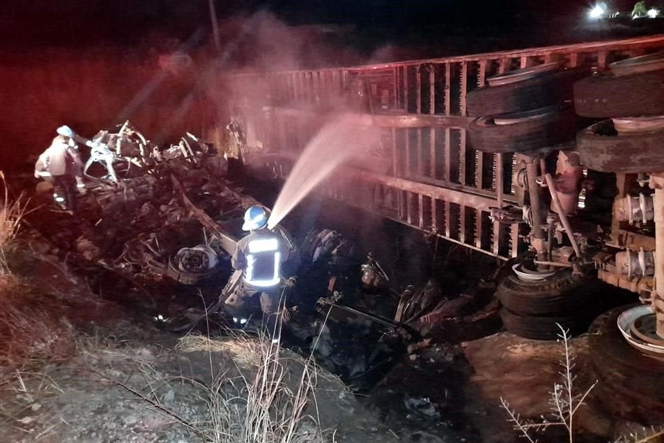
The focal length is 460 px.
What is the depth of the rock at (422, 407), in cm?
388.3
